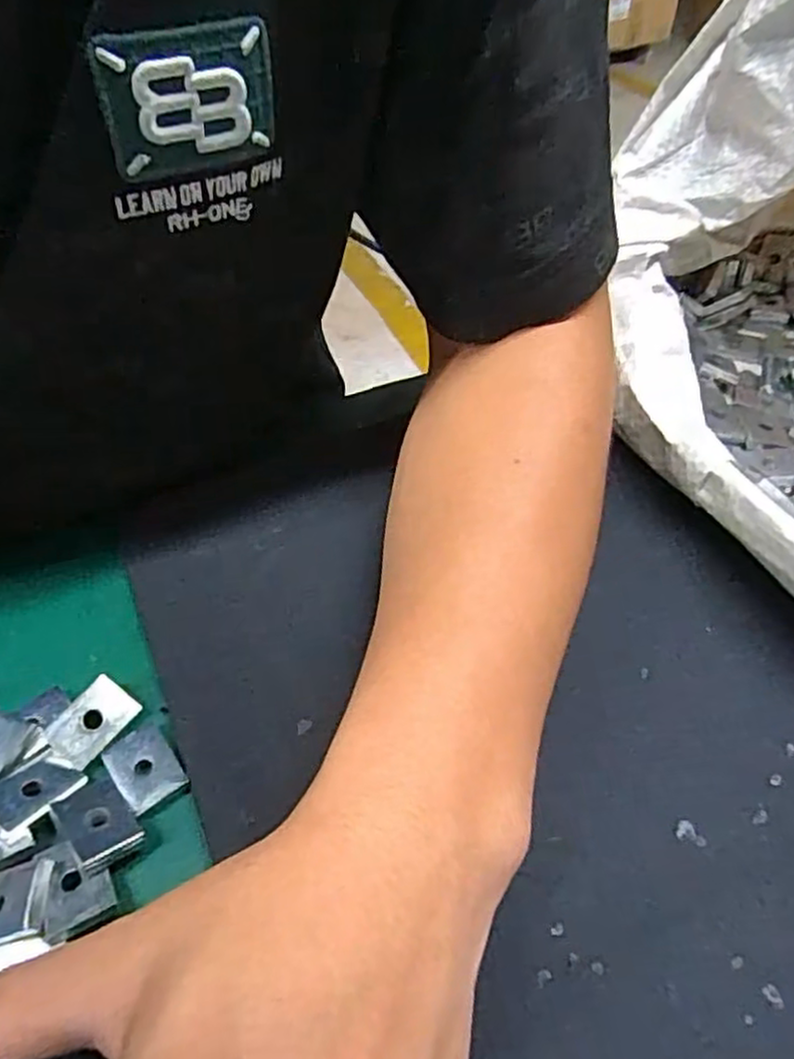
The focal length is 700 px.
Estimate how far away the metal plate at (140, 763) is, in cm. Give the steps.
Edge pixels: (124, 736), (164, 800)
True size ≈ 2.5 cm
Size in the image = √((164 - 124)² + (800 - 736)²) = 75 px
Depth = focal length × true size / size in the image = 700 × 2.5 / 75 = 23.3 cm
